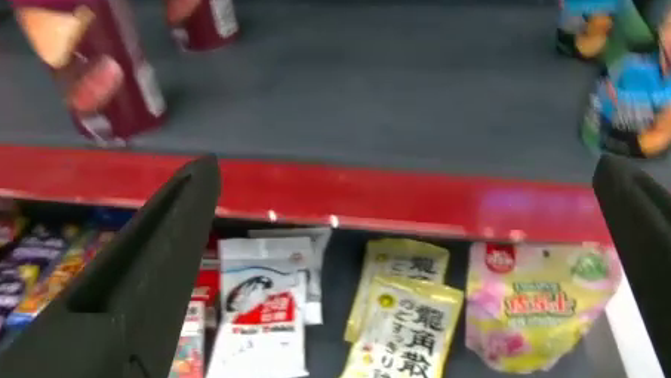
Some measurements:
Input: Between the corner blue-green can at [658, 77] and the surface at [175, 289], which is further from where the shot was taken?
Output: corner blue-green can at [658, 77]
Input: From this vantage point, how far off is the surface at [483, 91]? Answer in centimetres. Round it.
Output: 40
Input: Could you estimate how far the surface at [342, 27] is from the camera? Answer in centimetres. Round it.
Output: 52
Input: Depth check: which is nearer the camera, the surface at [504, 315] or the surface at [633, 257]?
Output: surface at [633, 257]
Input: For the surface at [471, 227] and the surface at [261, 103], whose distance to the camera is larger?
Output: surface at [261, 103]
